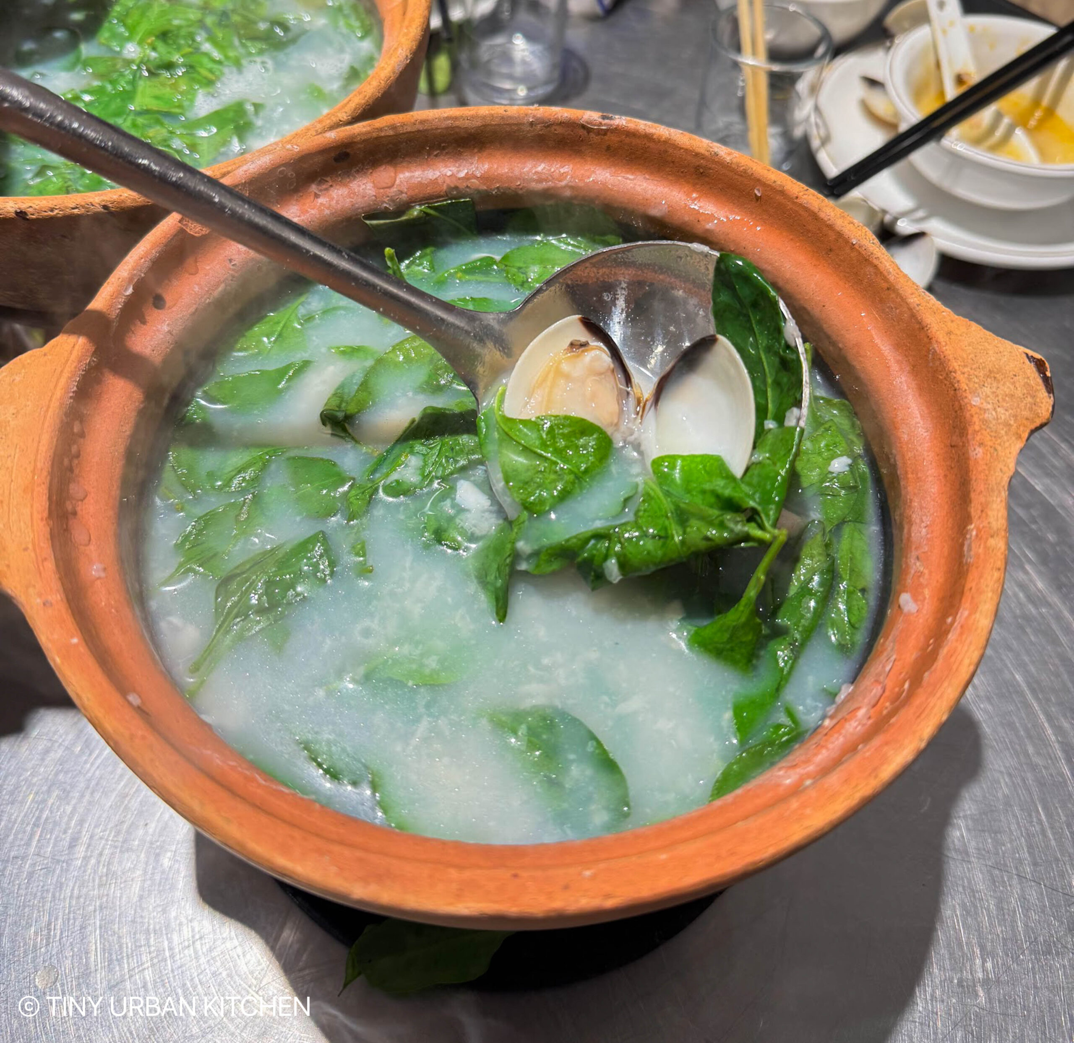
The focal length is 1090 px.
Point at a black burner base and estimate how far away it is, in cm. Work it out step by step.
Location: (532, 945)
Opposite edges: (284, 891), (686, 926)
Span in pixels = √((686 − 284)² + (926 − 891)²) = 404 px
Physical span ≈ 12.0 cm
Depth = focal length × physical span / span in pixels = 1090 × 12.0 / 404 = 32.4 cm
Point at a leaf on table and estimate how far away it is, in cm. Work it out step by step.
Location: (420, 956)
Opposite edges: (347, 963), (512, 932)
Span in pixels = √((512 − 347)² + (963 − 932)²) = 168 px
Physical span ≈ 4.7 cm
Depth = focal length × physical span / span in pixels = 1090 × 4.7 / 168 = 30.5 cm
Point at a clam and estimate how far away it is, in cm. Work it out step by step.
Location: (620, 401)
Opposite edges: (514, 367), (753, 419)
Span in pixels = √((753 − 514)² + (419 − 367)²) = 245 px
Physical span ≈ 7.3 cm
Depth = focal length × physical span / span in pixels = 1090 × 7.3 / 245 = 32.5 cm
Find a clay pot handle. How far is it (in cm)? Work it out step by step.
Location: (999, 386)
Opposite edges: (945, 309), (1027, 438)
Span in pixels = √((1027 − 945)² + (438 − 309)²) = 153 px
Physical span ≈ 4.0 cm
Depth = focal length × physical span / span in pixels = 1090 × 4.0 / 153 = 28.5 cm
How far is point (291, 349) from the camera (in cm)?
35.4
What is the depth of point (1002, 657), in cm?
38.9
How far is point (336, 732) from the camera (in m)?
0.288
